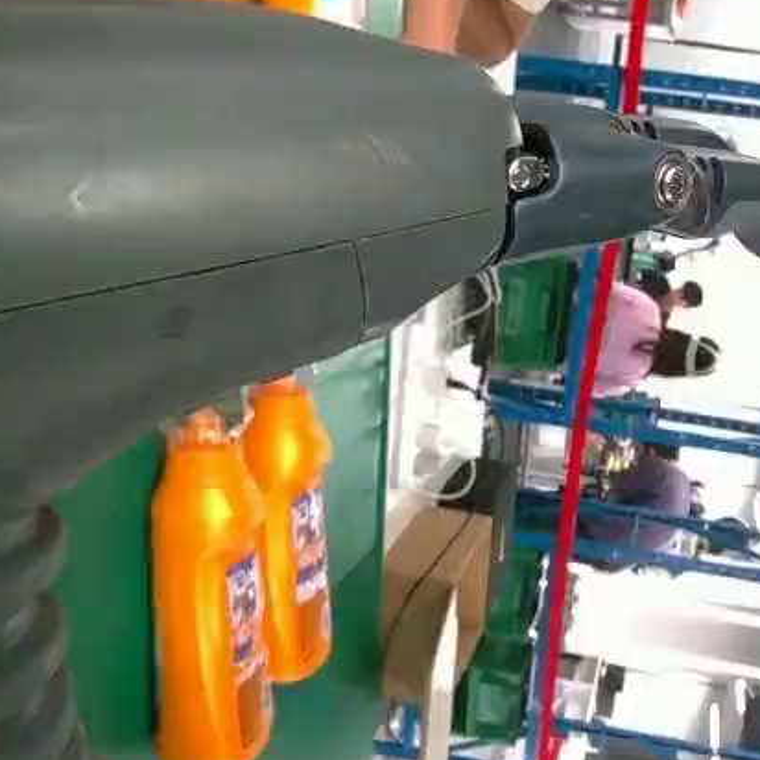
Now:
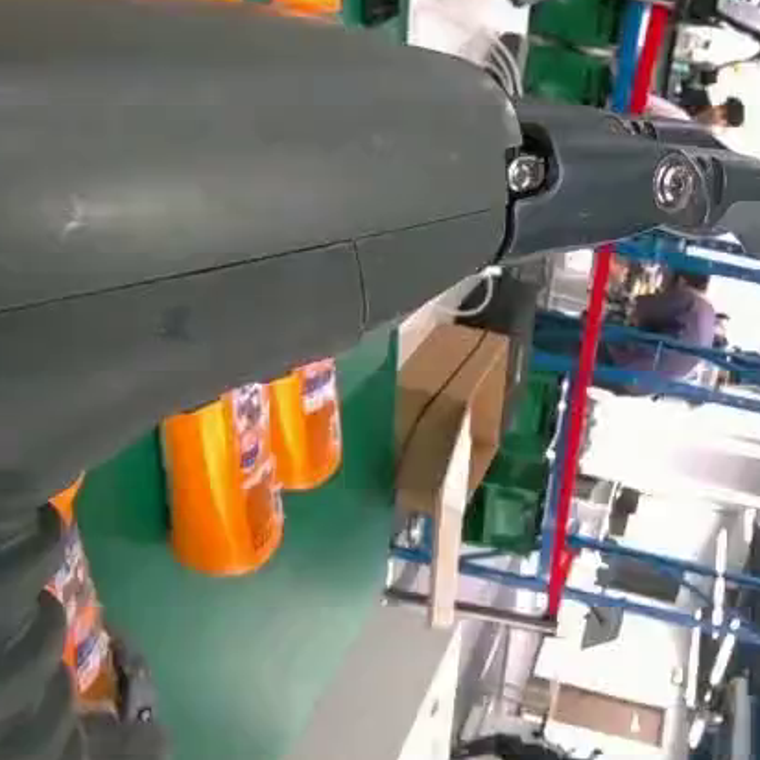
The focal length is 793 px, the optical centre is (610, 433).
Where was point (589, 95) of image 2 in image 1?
[559, 287]
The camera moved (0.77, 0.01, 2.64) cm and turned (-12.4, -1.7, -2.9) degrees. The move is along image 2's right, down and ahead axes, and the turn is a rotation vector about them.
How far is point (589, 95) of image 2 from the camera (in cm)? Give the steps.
Same point in image 1: (559, 287)
Lens distortion: small
Without the rotation = (559, 287) rotated by (12.4, 1.7, 2.9) degrees = (593, 98)
Parallax in x = 593 - 589 = 4 px, too small to triangulate
Estimated depth ≈ 213.9 cm
